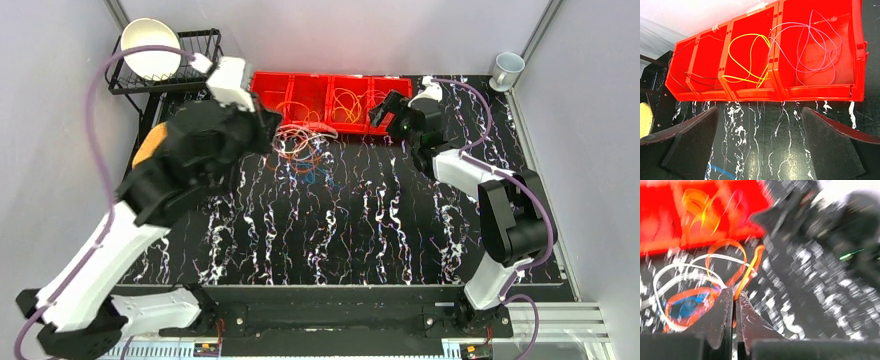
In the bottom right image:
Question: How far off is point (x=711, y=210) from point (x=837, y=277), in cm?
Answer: Best guess: 40.8 centimeters.

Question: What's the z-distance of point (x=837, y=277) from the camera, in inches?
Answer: Around 28.4 inches.

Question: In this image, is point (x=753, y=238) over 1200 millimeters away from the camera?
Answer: No.

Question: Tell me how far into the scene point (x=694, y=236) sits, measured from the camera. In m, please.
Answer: The depth is 0.578 meters.

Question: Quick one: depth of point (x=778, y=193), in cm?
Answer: About 80.8 centimeters from the camera.

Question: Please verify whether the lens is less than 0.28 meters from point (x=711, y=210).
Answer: No.

